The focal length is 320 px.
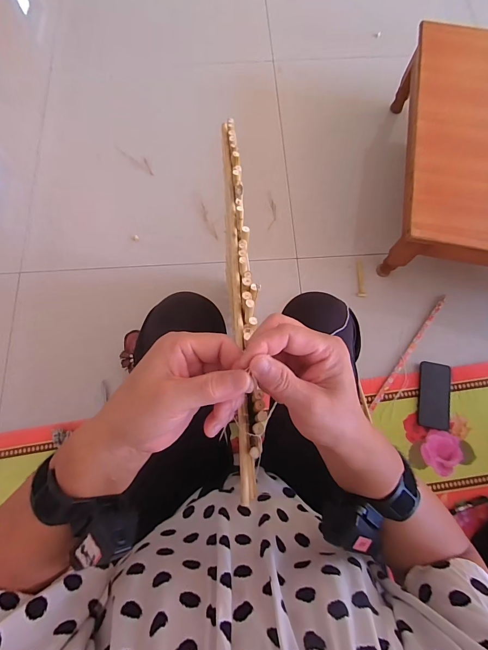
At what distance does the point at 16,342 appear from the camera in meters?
0.90

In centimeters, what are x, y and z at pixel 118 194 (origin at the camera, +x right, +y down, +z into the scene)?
(-38.8, -40.4, 100.0)

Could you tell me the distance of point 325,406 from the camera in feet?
0.75

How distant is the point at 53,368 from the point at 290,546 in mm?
851

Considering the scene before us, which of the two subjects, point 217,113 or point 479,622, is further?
point 217,113

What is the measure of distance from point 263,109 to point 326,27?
534mm

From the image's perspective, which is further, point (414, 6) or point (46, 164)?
point (414, 6)

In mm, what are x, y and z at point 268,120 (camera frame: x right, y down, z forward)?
(81, -683, 1079)

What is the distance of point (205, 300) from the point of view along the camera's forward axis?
0.45 metres

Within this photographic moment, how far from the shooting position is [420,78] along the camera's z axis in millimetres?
825

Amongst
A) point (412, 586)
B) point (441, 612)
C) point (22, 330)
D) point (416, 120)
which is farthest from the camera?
point (22, 330)

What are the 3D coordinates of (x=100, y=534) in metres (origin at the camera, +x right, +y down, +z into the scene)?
(-0.105, 0.154, 0.238)

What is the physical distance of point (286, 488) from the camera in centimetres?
42.5

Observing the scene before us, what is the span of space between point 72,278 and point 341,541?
94.5 cm

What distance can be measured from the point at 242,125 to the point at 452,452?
1.14 m

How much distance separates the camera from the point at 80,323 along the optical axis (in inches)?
37.43

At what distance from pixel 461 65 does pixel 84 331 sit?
1.21 meters

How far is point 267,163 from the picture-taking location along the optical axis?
3.398 ft

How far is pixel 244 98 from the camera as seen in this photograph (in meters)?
1.12

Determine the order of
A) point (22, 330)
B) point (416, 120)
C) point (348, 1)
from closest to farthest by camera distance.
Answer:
1. point (416, 120)
2. point (22, 330)
3. point (348, 1)

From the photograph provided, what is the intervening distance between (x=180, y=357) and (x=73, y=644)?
229 millimetres

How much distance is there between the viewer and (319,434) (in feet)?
0.77

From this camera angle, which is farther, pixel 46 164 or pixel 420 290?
pixel 46 164
